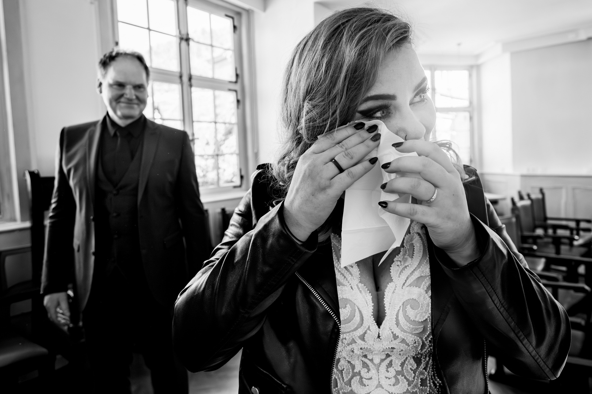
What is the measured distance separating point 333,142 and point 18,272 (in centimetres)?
255

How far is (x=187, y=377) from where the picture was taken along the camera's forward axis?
210cm

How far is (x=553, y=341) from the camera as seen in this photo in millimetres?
678

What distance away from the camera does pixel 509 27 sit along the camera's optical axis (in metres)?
6.10

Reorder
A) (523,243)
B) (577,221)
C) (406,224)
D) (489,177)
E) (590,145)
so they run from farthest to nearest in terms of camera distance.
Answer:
(489,177) > (590,145) > (577,221) > (523,243) > (406,224)

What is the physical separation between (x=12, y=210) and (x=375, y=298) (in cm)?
270

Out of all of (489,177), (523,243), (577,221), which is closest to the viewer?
(523,243)

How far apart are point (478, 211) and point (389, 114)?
29 centimetres

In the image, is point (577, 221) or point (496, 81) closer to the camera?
point (577, 221)

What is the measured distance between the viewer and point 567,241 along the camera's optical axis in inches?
169

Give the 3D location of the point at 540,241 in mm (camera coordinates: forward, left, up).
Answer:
(4242, -2764, -502)

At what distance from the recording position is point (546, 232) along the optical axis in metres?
4.60

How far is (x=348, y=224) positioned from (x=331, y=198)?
4.7 inches

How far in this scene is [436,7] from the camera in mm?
5008

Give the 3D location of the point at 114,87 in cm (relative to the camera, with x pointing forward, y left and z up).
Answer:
(196, 95, 58)

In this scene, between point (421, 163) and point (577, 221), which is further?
point (577, 221)

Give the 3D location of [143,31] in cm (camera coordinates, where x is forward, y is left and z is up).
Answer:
(364, 147, 160)

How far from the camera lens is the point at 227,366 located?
2.61 m

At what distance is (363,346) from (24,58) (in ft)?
9.30

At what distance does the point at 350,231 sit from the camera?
696mm

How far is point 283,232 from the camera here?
63 cm

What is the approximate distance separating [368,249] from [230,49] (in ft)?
14.9

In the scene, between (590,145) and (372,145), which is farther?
(590,145)
